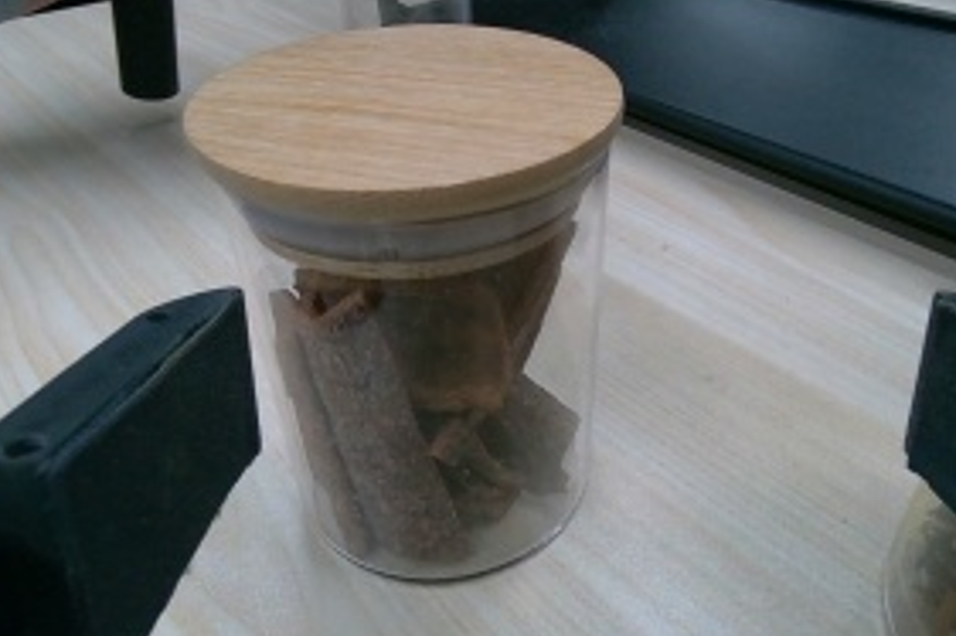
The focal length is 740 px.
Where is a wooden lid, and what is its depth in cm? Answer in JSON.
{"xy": [409, 124], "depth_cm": 10.8}
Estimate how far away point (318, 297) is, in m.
0.107
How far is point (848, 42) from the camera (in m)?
0.369
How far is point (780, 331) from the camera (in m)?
0.203
